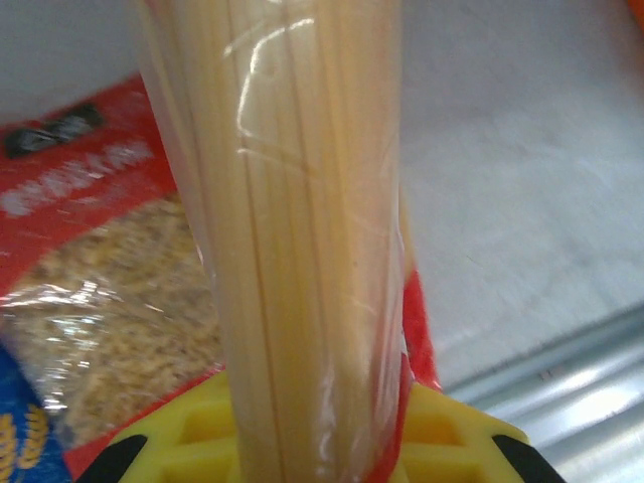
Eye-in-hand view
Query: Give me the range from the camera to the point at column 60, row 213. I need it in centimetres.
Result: 19.8 cm.
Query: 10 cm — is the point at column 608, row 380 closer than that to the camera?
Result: No.
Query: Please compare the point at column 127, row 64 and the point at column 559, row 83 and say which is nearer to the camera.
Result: The point at column 127, row 64.
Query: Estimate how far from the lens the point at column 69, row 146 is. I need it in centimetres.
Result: 20.1 cm.
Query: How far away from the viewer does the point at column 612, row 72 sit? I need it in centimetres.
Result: 31.3 cm.
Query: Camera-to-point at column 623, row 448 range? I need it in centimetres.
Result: 29.5 cm.
